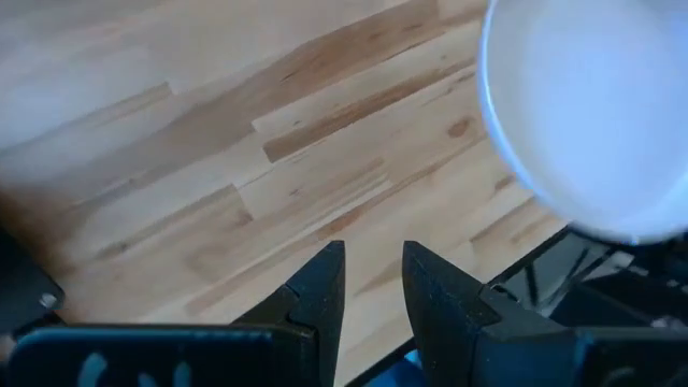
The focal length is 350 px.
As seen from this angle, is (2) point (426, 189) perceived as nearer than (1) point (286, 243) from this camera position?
No

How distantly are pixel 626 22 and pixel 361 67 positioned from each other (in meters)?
0.208

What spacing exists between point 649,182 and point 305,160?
27.4 centimetres

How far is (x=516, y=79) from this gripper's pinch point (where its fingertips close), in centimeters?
15.3

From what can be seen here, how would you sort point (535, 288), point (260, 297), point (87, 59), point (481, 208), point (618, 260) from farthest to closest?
point (618, 260) > point (535, 288) > point (481, 208) > point (260, 297) > point (87, 59)

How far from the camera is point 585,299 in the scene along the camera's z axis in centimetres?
220.9

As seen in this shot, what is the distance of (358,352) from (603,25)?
419mm

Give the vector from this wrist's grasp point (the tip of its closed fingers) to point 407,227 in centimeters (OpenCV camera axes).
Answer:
(6.6, 1.9, 32.2)

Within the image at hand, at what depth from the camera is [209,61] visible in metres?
0.290

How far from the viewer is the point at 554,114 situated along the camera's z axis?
21.1 cm

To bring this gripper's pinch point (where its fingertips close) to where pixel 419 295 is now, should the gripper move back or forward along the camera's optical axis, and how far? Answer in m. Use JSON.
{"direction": "back", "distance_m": 0.021}

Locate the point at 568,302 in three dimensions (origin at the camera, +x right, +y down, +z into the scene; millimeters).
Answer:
(1471, 702, 2288)

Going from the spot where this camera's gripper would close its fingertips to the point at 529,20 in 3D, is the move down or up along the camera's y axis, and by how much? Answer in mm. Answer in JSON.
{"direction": "up", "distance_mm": 120}

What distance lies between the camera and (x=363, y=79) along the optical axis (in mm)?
353

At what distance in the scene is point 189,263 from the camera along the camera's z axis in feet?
1.086

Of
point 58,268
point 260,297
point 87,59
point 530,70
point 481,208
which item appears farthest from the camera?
point 481,208

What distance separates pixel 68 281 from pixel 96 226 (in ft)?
0.176

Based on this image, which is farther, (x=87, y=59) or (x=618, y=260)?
(x=618, y=260)

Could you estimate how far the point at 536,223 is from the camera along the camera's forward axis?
53.9 centimetres

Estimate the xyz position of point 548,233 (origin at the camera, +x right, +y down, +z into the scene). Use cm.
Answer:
(32.8, 6.0, 56.1)

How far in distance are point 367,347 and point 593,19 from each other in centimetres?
41.6

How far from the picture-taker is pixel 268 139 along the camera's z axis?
0.329 m

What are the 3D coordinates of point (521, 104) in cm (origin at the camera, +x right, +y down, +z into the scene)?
(10.2, -5.4, 20.2)

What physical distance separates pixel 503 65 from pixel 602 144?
0.306ft

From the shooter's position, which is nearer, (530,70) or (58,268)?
(530,70)

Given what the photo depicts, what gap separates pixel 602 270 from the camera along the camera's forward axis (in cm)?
236.8

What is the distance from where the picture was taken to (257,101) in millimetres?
315
